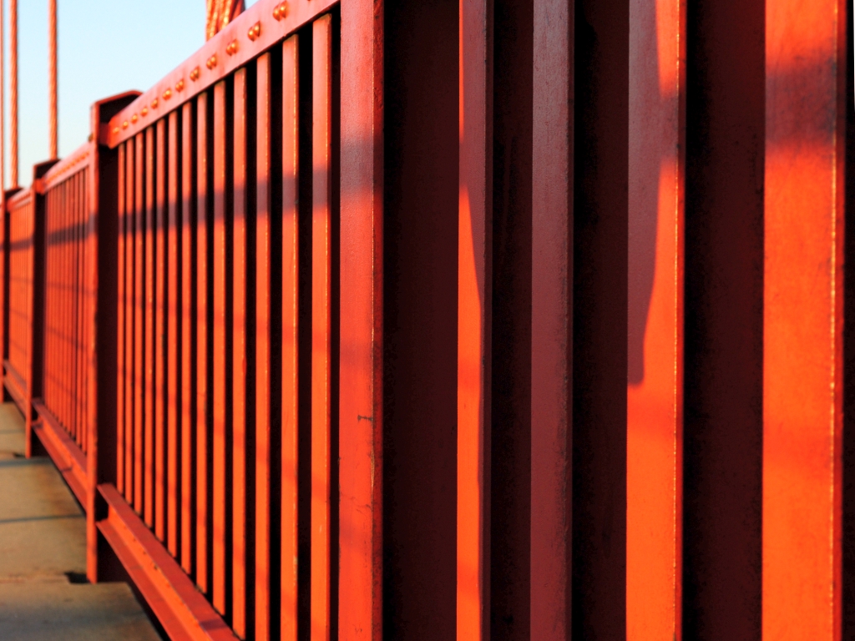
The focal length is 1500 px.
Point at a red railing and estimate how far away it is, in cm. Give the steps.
Location: (70, 317)
Edge pixels: (70, 155), (73, 492)
Span in the image = sqrt((73 - 70)^2 + (492 - 155)^2) = 337 px
Actual span ≈ 107.9 cm
Distance from the camera = focal length * actual span / span in the image = 1500 * 107.9 / 337 = 480.3 cm
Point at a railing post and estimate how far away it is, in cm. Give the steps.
Location: (103, 329)
Edge pixels: (95, 581), (108, 100)
Span in the image = sqrt((108 - 95)^2 + (581 - 100)^2) = 481 px
Actual span ≈ 133.3 cm
Distance from the camera = focal length * actual span / span in the image = 1500 * 133.3 / 481 = 415.7 cm
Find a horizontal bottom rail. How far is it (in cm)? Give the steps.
Location: (62, 451)
Edge pixels: (34, 399), (85, 509)
Span in the image = sqrt((85 - 34)^2 + (509 - 399)^2) = 121 px
Actual span ≈ 38.5 cm
Distance from the camera = focal length * actual span / span in the image = 1500 * 38.5 / 121 = 477.3 cm
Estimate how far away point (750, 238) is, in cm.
250.2
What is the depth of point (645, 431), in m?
2.528
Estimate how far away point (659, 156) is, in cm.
250.9
